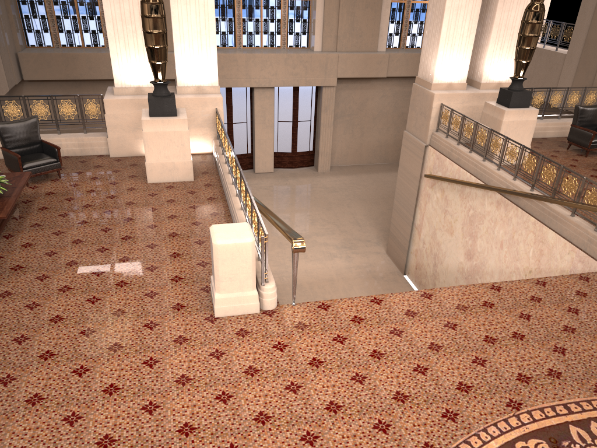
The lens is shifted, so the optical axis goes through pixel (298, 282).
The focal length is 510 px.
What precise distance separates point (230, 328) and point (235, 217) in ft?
6.95

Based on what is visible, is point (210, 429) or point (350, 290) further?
point (350, 290)

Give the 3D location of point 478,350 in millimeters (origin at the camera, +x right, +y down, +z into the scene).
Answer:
(1656, 617, 4715)

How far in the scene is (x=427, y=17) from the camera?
975 cm

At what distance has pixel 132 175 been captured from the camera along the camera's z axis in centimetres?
814

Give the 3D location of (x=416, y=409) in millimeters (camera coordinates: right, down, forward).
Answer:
(933, 997, 4061)

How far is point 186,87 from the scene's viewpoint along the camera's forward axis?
8.80 meters

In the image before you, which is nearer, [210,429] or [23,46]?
[210,429]

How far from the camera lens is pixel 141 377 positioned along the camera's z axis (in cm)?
426

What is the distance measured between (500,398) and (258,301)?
7.65 ft

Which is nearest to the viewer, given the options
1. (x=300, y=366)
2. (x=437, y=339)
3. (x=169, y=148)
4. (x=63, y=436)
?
(x=63, y=436)

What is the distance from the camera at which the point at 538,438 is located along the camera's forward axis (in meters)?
3.86

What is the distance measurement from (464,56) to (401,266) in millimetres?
4459

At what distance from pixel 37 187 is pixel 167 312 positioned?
401cm

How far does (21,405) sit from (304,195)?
1227 centimetres

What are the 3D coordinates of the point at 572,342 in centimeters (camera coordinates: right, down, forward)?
(259, 56, 486)

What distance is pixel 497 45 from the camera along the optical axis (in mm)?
9688

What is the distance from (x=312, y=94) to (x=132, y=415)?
14.3 m

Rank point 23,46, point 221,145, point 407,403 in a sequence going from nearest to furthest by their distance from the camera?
point 407,403 < point 221,145 < point 23,46

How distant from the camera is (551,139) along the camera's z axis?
35.3ft

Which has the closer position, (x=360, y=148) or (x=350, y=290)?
(x=350, y=290)

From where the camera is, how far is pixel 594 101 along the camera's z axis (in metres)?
11.0

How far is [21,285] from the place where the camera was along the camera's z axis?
5370mm
